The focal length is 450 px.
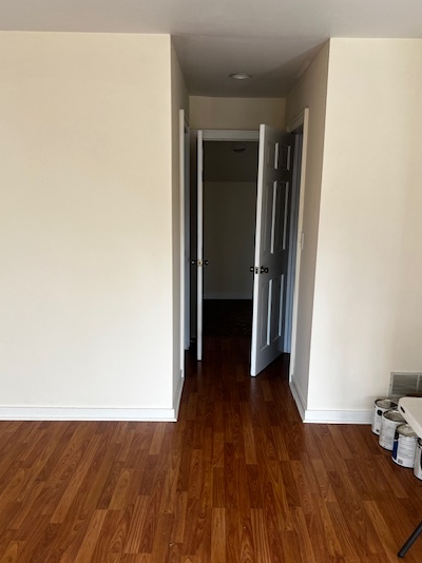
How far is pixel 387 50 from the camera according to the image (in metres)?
2.67

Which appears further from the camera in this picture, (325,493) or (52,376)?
(52,376)

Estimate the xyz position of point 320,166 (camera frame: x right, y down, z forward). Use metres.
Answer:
(0.68, -0.72, 2.87)

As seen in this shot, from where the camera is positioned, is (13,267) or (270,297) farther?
(270,297)

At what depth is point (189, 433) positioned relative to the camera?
9.49 ft

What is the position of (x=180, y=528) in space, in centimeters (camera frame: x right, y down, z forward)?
(-14, 114, 204)

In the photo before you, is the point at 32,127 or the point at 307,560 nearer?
the point at 307,560

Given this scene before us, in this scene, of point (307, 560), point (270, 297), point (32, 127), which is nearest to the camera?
point (307, 560)

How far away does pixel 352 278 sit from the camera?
2901 mm

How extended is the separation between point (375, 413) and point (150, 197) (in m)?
1.99

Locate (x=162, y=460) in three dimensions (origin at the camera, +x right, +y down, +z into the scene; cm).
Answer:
(-28, 104, 259)

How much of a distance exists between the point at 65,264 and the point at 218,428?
1.46 meters

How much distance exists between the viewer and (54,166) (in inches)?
109

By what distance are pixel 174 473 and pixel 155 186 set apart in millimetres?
1679

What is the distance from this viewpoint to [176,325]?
3.23m

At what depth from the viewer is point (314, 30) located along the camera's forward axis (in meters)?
2.53

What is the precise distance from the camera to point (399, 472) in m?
2.50

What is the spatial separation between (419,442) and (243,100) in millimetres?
3232

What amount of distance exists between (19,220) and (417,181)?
2.44 metres

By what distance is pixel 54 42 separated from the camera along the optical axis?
2657 mm

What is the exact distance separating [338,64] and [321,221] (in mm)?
900

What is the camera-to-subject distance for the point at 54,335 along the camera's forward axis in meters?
2.94

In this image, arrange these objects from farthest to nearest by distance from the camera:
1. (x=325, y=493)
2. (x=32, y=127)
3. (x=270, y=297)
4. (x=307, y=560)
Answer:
(x=270, y=297)
(x=32, y=127)
(x=325, y=493)
(x=307, y=560)
